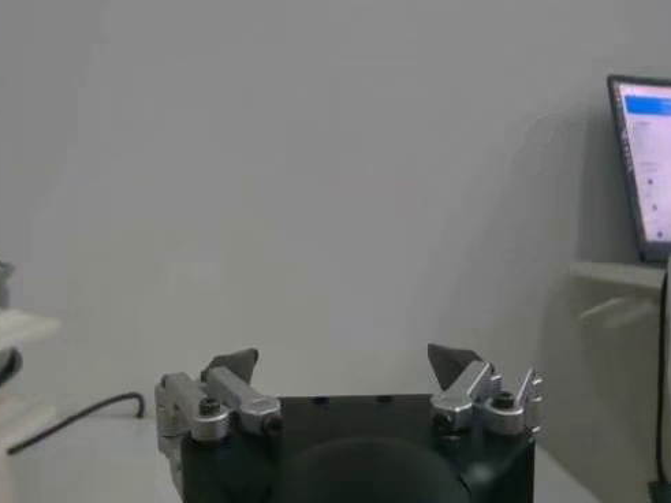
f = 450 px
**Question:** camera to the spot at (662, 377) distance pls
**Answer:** I'd estimate 450 mm.

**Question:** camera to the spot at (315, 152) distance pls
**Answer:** I'd estimate 602 mm.

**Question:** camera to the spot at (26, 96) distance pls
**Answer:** I'd estimate 532 mm.

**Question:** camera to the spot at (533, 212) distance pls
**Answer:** I'd estimate 659 mm.

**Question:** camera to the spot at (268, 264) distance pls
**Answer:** I'd estimate 606 mm.

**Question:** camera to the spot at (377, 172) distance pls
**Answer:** I'd estimate 619 mm.

